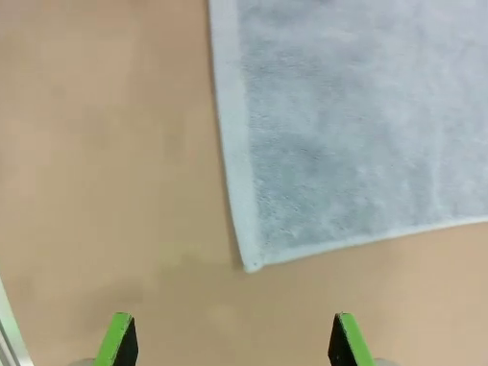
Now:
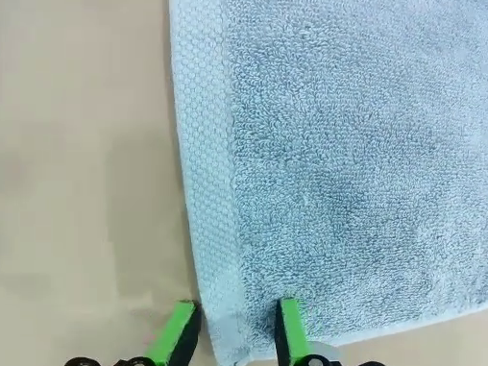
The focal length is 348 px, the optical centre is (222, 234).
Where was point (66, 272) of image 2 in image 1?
[145, 205]
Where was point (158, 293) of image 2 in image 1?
[205, 215]
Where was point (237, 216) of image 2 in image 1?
[252, 163]
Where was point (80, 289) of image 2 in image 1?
[153, 217]
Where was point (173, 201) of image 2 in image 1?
[215, 155]
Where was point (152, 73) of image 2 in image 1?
[203, 82]
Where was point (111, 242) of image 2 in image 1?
[177, 182]
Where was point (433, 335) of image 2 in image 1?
[385, 248]
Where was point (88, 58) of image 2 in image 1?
[166, 72]
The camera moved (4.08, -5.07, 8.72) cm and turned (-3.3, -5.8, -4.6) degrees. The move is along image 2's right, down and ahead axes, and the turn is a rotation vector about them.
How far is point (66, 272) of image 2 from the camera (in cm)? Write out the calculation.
Same point in image 1: (145, 205)
Lens distortion: too large to triangulate
Estimated depth ≈ 13.7 cm
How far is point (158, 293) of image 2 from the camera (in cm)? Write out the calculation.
Same point in image 1: (205, 215)
Lens distortion: small
Corrected for the turn = (205, 215) rotated by (3.3, 5.8, 4.6) degrees = (243, 195)
Shift in y = 195 − 293 = -98 px
Pixels from centre = 195 − 234 = -39 px
Depth = (focal length × move down − pixels from centre × move ahead) / shift = (348 × (-5.07) − (-39) × 8.72) / (-98) = (-1764.36 − (-340.08)) / (-98) = -1424.28 / (-98) = 14.5 cm
